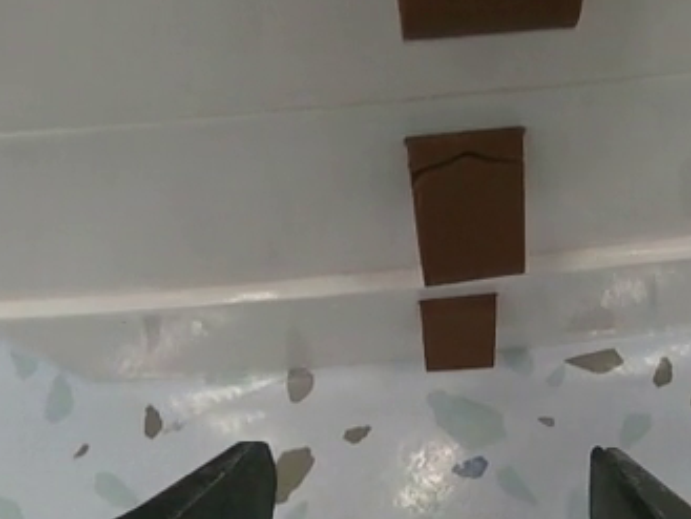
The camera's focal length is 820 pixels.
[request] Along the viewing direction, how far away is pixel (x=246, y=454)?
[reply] Close to 13.8 centimeters.
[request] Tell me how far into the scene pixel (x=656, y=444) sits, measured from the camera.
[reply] I'd say 24.8 centimeters.
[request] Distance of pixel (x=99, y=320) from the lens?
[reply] The camera is 21.1 centimeters from pixel (x=99, y=320).
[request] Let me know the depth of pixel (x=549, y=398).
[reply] Estimated at 25.7 centimeters.
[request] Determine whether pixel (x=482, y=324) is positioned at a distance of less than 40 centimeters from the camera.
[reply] Yes.
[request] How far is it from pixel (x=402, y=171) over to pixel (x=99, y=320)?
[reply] It's about 9.7 centimeters.
